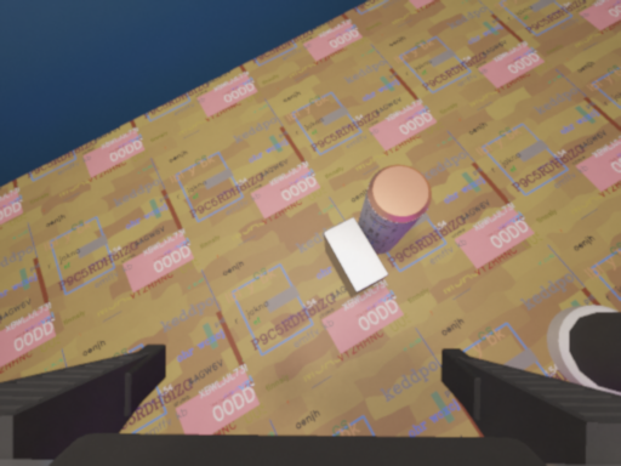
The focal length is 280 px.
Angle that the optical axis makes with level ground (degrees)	73 deg
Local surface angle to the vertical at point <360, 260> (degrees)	90 deg
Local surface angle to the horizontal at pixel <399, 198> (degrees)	0 deg
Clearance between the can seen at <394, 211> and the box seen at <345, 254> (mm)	7 mm
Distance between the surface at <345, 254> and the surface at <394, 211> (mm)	66 mm
